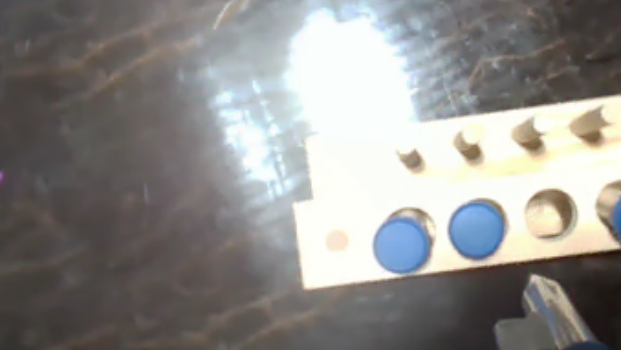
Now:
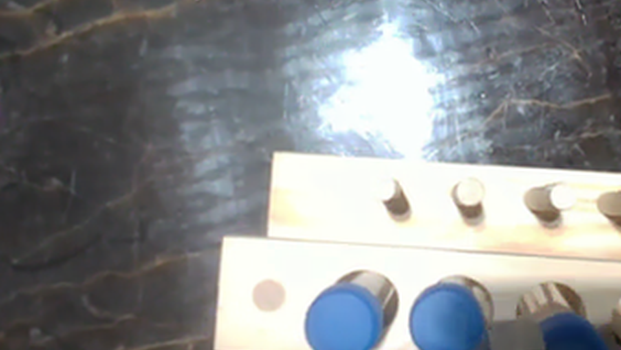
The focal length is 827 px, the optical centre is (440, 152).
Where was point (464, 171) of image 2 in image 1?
[460, 123]
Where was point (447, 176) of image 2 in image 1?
[447, 130]
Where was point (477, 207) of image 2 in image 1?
[476, 149]
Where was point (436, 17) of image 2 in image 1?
[413, 3]
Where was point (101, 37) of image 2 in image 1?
[145, 72]
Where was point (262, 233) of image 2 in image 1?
[307, 204]
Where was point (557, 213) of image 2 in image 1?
[540, 141]
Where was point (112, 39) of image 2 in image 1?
[154, 72]
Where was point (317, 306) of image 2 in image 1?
[380, 237]
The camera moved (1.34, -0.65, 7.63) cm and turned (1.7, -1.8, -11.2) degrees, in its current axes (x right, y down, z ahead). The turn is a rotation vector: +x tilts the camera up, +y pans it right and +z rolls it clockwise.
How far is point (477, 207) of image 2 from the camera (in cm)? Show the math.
In image 1: (476, 149)
Lens distortion: small
With the camera's turn undone = (476, 149) rotated by (-1.7, 1.8, 11.2) degrees = (499, 183)
Disparity in y = 183 − 207 = -24 px
Pixels from centre = 183 − 152 = 31 px
Depth = (focal length × move down − pixels from centre × move ahead) / disparity = (827 × (-0.65) − 31 × 7.63) / (-24) = (-537.55 − 236.53) / (-24) = -774.08 / (-24) = 32.3 cm
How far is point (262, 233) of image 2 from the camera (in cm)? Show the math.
In image 1: (307, 204)
Lens distortion: small
With the camera's turn undone = (307, 204) rotated by (-1.7, 1.8, 11.2) degrees = (323, 204)
Disparity in x = 323 − 262 = 61 px
Pixels from centre = 323 − 440 = -117 px
Depth = (focal length × move right − pixels from centre × move ahead) / disparity = (827 × 1.34 − (-117) × 7.63) / 61 = (1108.18 − (-892.71)) / 61 = 2000.89 / 61 = 32.8 cm
